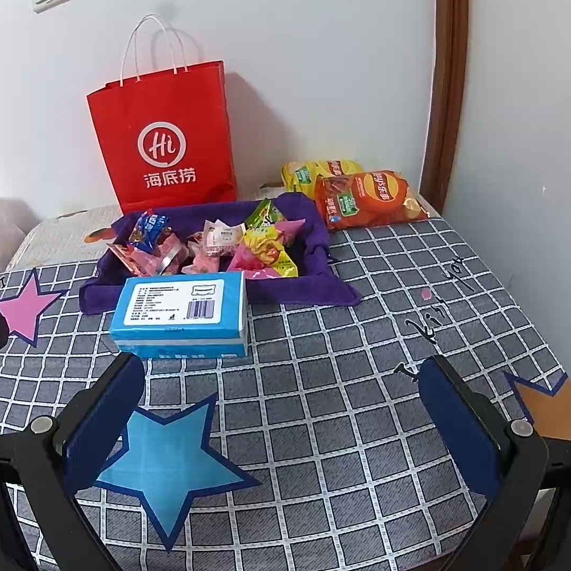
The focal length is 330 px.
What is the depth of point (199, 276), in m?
0.386
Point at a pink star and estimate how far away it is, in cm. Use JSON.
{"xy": [23, 310], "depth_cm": 42.0}
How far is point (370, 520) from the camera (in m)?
0.216
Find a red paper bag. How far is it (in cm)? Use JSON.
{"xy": [162, 126], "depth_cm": 47.5}
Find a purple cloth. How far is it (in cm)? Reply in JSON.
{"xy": [318, 286], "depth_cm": 41.0}
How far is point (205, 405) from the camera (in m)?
0.318
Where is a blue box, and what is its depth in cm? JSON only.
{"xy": [167, 317], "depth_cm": 33.8}
